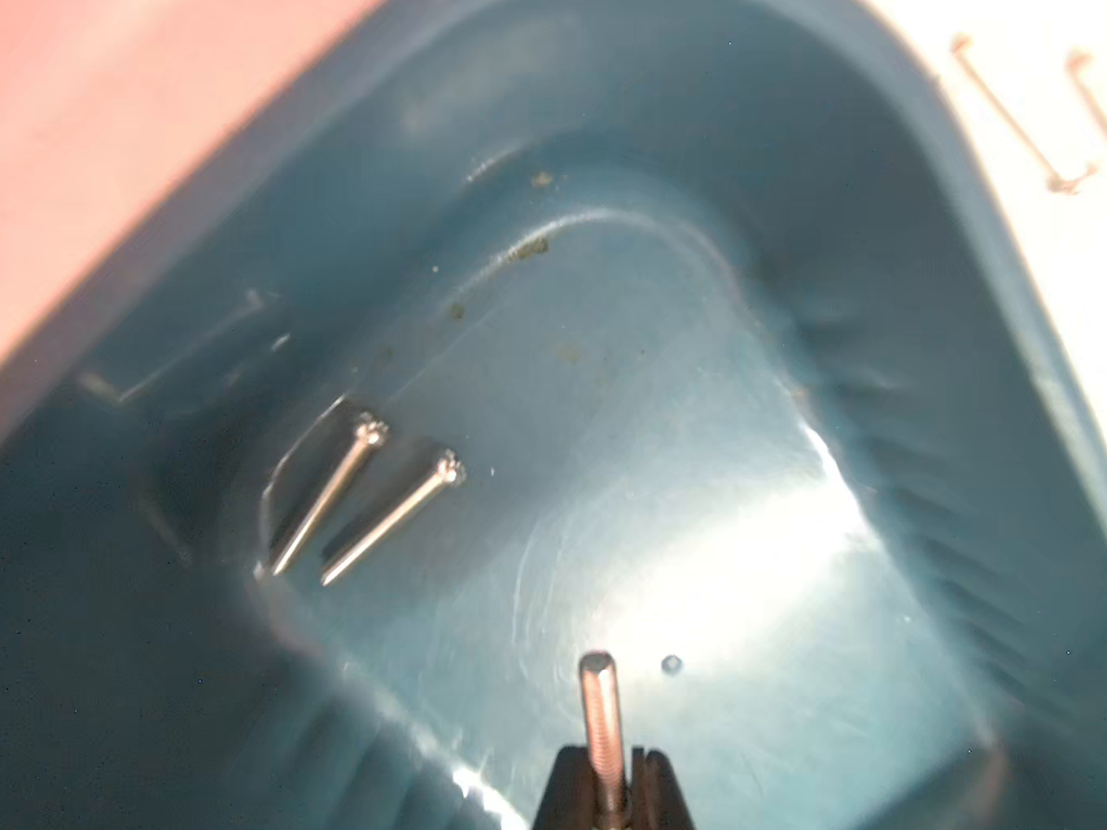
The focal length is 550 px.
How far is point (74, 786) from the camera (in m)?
0.088
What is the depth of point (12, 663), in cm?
8.2
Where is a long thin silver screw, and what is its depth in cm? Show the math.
Location: (448, 475)
Edge pixels: (336, 579), (458, 461)
Apparent size = √((458 − 336)² + (579 − 461)²) = 170 px
Actual size ≈ 4.2 cm
Depth = focal length × actual size ÷ apparent size = 550 × 4.2 ÷ 170 = 13.6 cm
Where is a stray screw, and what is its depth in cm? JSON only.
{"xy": [1061, 184], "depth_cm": 12.7}
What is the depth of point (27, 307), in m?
0.116
